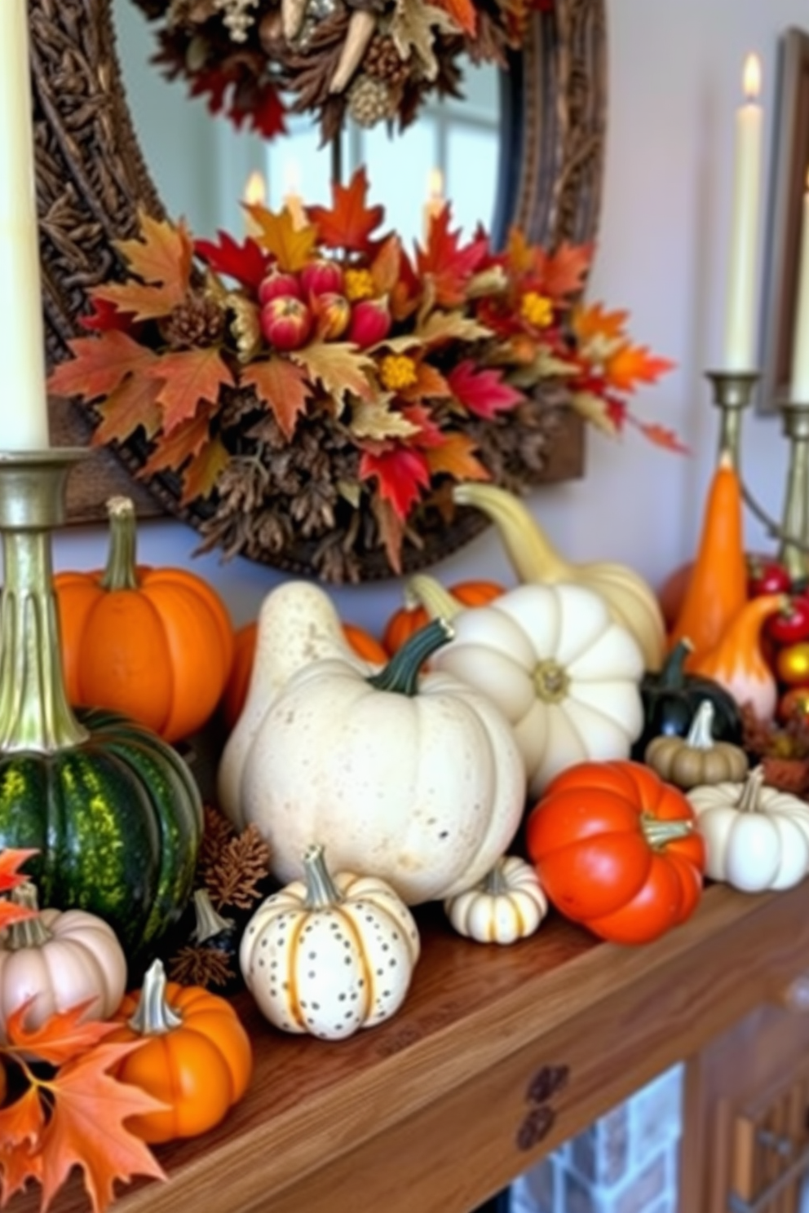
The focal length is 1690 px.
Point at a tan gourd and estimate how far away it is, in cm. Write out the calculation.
Pixel: (554, 566)
Endpoints: (457, 484), (664, 637)
Apparent size = sqrt((664 - 457)^2 + (637 - 484)^2) = 257 px
Actual size ≈ 18.2 cm
Depth = focal length * actual size / apparent size = 1690 * 18.2 / 257 = 119.7 cm
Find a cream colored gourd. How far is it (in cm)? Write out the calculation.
Pixel: (385, 773)
Endpoints: (251, 748), (523, 800)
Apparent size = sqrt((523 - 251)^2 + (800 - 748)^2) = 277 px
Actual size ≈ 15.2 cm
Depth = focal length * actual size / apparent size = 1690 * 15.2 / 277 = 92.7 cm
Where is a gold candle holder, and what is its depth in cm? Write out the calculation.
Pixel: (731, 407)
Endpoints: (733, 372), (736, 471)
Apparent size = sqrt((736 - 733)^2 + (471 - 372)^2) = 99 px
Actual size ≈ 8.0 cm
Depth = focal length * actual size / apparent size = 1690 * 8.0 / 99 = 136.6 cm
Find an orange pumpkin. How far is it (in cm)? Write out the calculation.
Pixel: (143, 636)
Endpoints: (107, 505), (194, 730)
Apparent size = sqrt((194 - 107)^2 + (730 - 505)^2) = 241 px
Actual size ≈ 14.1 cm
Depth = focal length * actual size / apparent size = 1690 * 14.1 / 241 = 98.9 cm
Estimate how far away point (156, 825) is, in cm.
85.8
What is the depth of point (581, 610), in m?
1.082
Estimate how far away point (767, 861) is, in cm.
101.8
